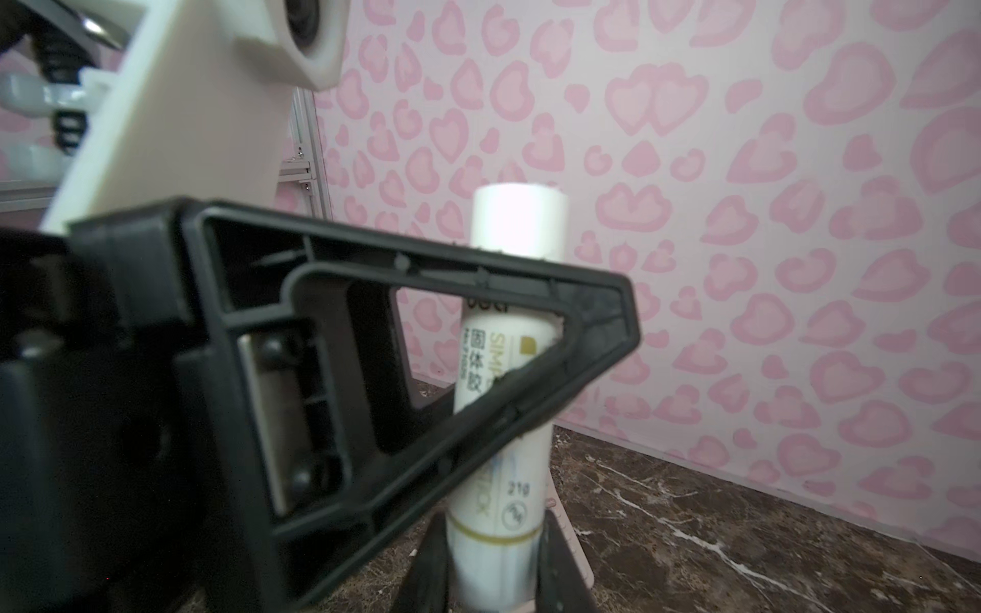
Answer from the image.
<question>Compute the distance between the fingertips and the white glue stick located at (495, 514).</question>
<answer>0.022 metres</answer>
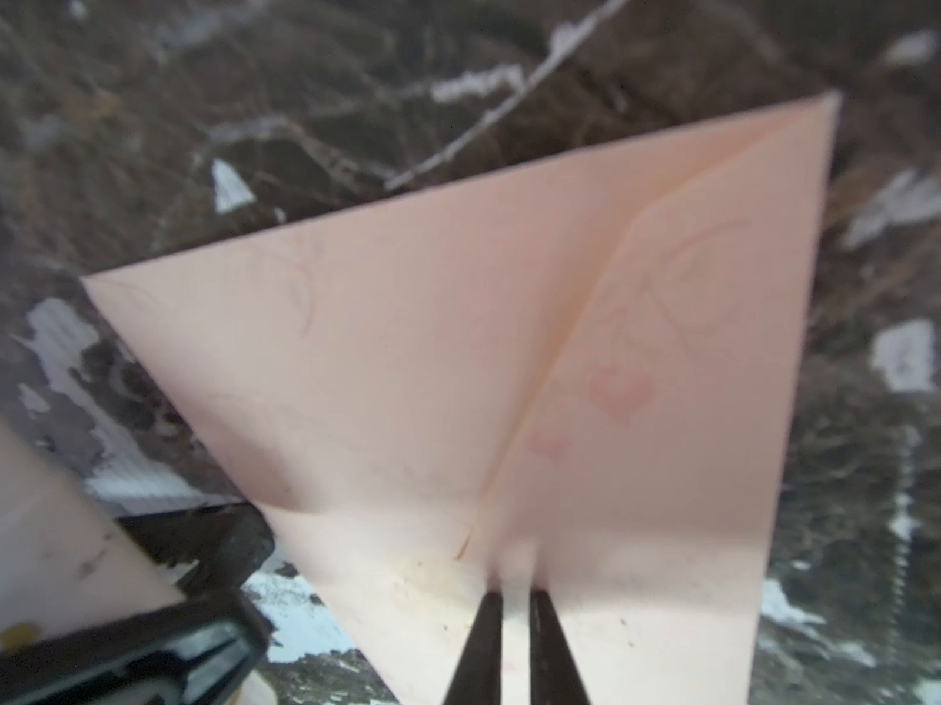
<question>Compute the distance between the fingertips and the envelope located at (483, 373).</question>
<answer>0.057 metres</answer>
